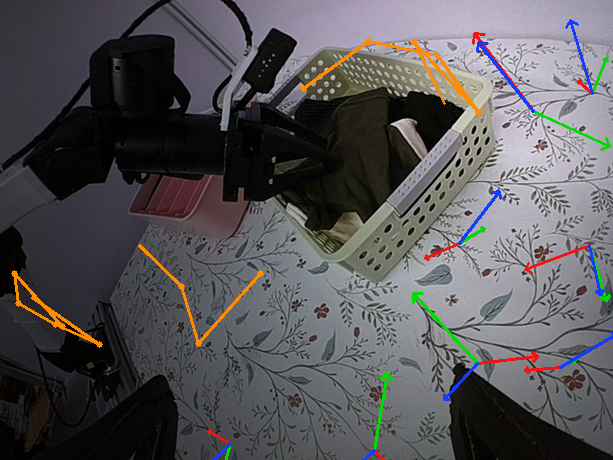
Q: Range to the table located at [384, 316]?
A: 11.2 inches.
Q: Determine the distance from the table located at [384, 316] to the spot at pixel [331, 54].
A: 14.2 inches.
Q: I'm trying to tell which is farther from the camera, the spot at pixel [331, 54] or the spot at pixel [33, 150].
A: The spot at pixel [331, 54].
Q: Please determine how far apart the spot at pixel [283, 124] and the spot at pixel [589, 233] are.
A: 11.7 inches.
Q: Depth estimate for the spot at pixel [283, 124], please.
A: 12.2 inches.
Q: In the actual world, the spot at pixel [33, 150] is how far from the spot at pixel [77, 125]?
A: 2.2 inches.
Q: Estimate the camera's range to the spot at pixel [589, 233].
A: 7.8 inches.
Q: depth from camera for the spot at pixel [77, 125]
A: 9.2 inches.
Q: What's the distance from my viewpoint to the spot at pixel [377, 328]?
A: 11.1 inches.
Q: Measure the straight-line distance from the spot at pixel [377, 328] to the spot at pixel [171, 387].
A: 12.7 inches.
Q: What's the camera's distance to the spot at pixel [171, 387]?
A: 16.1 inches.
